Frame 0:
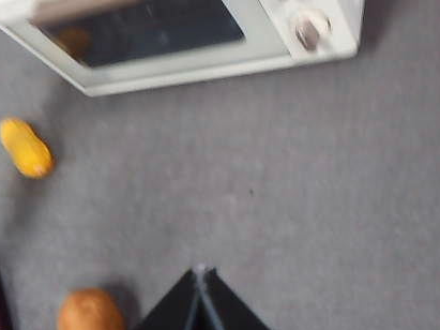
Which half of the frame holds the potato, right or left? Left.
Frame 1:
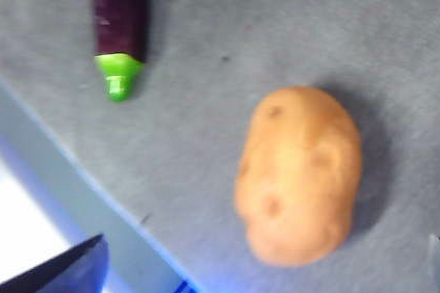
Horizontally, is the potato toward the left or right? Right.
